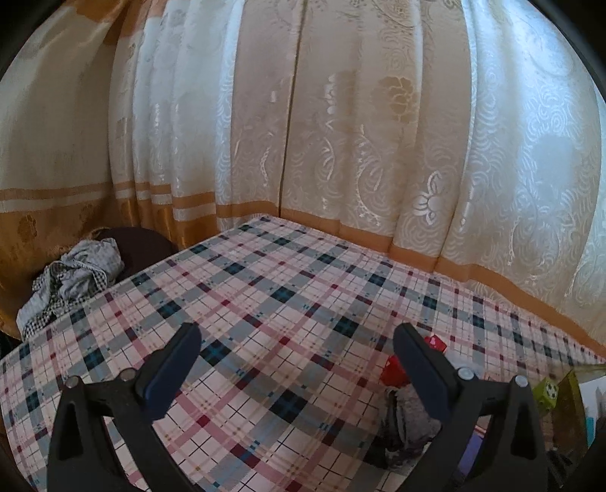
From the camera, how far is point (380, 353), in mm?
205 millimeters

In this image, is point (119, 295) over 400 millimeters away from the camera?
No

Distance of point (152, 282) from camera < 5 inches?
No

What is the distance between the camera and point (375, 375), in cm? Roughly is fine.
18 centimeters

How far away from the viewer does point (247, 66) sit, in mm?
308 millimeters

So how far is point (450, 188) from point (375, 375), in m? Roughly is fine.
0.27 meters

